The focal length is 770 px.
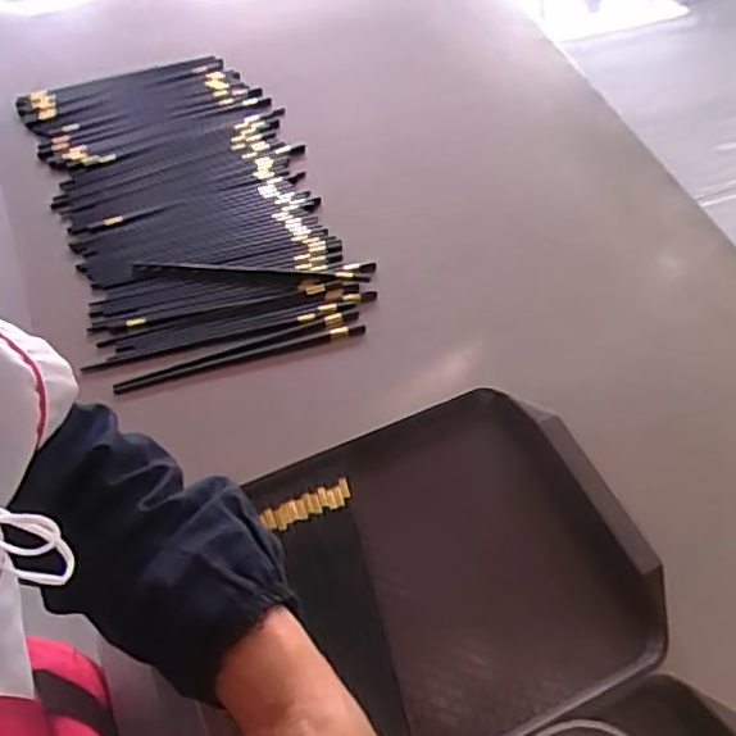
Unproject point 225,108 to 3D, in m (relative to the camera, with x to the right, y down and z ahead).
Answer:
(-0.189, -0.343, 1.014)

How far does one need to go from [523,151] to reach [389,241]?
21.4 cm

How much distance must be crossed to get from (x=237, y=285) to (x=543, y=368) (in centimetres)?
34.3

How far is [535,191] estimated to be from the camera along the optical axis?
1.011m

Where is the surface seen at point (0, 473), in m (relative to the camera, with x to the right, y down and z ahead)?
(-0.175, 0.050, 0.366)

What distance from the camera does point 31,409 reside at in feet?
1.253

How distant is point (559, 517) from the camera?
2.297 feet

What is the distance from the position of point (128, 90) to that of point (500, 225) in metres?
0.532

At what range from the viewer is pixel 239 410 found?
80.5cm

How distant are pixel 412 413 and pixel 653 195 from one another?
46.3 cm

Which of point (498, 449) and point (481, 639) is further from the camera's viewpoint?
point (498, 449)

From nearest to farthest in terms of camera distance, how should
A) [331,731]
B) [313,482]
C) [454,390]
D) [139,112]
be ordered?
1. [331,731]
2. [313,482]
3. [454,390]
4. [139,112]

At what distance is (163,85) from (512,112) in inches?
18.61

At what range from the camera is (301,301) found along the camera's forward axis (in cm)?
84.4

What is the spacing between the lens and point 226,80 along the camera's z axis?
103.7 cm

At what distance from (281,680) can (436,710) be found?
31.1 cm

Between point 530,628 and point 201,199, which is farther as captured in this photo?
point 201,199

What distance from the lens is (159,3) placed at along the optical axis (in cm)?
131.1

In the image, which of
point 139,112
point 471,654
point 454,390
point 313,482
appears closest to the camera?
point 471,654

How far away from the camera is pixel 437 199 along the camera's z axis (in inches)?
39.92

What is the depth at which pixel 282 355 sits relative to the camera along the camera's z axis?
2.667 ft

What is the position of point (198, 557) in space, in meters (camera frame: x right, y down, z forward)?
(-0.085, 0.094, 0.383)

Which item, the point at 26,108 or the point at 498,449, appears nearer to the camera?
the point at 498,449
